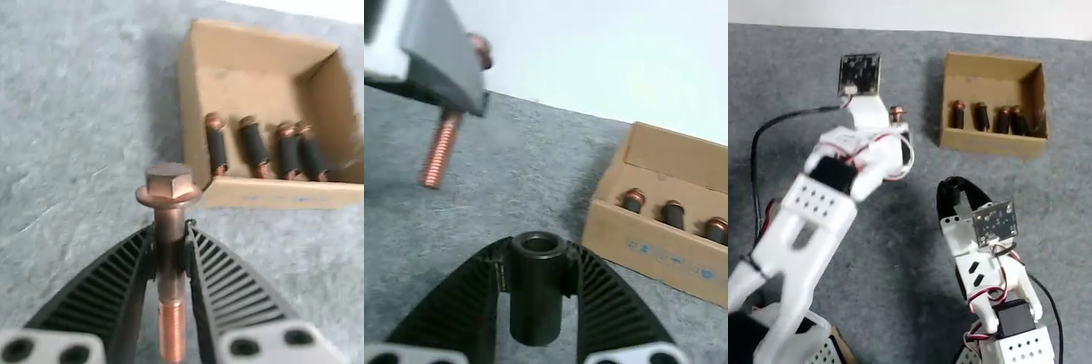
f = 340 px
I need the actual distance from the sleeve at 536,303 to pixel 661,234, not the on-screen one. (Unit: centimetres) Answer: 14.4
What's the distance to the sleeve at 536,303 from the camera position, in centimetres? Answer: 11.3
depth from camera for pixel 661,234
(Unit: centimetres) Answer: 23.1
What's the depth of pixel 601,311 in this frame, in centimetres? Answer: 9.0
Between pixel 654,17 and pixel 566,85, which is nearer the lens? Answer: pixel 654,17
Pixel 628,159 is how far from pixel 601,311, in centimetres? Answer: 30.8
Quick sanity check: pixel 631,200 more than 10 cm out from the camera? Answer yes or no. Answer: Yes
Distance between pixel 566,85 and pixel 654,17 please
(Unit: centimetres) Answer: 14.1
